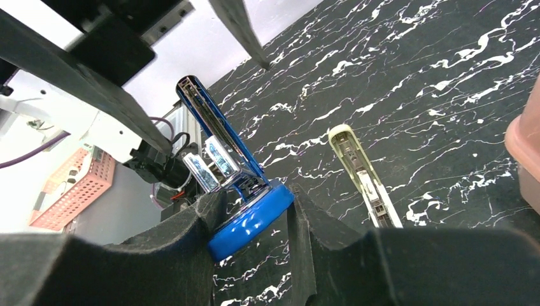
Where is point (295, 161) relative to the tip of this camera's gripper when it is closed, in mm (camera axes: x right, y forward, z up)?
(50, 326, 8)

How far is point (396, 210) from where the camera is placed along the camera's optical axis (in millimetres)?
345

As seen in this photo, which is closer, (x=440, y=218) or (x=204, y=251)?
(x=204, y=251)

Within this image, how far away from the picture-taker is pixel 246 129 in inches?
23.41

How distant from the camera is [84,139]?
18.24 inches

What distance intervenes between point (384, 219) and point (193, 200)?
1.297ft

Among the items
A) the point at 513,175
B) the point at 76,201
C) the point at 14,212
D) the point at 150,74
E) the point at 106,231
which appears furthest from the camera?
the point at 14,212

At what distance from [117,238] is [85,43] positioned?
2.005 feet

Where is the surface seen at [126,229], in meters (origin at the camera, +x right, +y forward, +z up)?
(-0.347, 0.661, -0.178)

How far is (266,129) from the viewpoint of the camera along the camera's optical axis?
0.561 meters

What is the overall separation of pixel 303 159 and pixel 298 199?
1.174ft

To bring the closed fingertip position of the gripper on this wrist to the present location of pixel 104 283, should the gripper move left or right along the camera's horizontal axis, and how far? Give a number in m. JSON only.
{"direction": "left", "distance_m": 0.019}

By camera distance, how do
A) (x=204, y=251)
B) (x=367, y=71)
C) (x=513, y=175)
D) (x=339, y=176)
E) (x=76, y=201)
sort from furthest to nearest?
(x=76, y=201), (x=367, y=71), (x=339, y=176), (x=513, y=175), (x=204, y=251)

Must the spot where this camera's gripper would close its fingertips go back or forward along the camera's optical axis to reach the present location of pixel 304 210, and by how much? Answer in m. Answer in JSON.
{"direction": "back", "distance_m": 0.049}

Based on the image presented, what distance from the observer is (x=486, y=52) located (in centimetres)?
38.3

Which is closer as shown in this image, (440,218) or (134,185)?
(440,218)

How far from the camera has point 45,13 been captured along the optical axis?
23.34 inches

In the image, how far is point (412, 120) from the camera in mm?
393

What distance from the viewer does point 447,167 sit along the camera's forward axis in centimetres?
33.7

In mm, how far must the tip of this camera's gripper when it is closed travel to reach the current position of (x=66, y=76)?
132

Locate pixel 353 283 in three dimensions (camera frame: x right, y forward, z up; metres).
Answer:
(0.013, 0.044, -0.020)

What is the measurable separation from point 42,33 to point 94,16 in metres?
0.620

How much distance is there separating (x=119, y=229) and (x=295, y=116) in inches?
20.44

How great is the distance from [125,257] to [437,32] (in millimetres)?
544

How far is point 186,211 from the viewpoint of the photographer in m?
0.102

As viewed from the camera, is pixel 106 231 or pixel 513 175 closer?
pixel 513 175

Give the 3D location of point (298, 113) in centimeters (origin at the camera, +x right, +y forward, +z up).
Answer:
(5.3, 53.1, 8.2)
